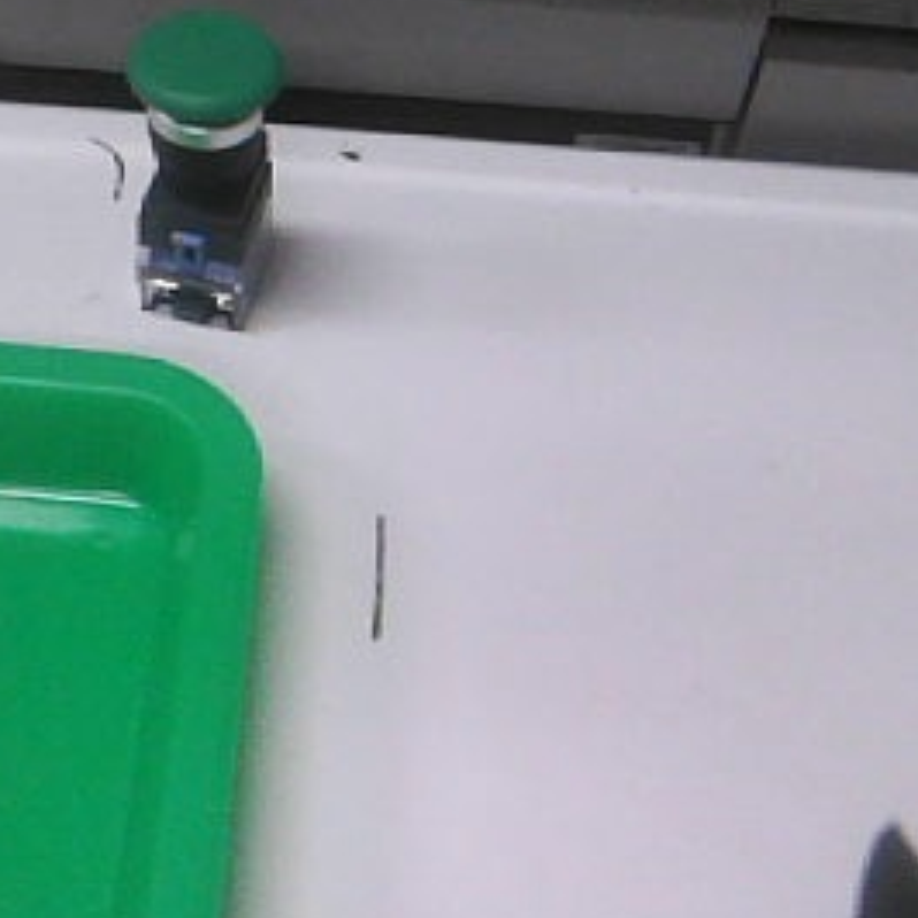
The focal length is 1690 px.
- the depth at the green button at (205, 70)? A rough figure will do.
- 41 centimetres
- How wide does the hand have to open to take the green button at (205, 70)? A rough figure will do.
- 4 centimetres
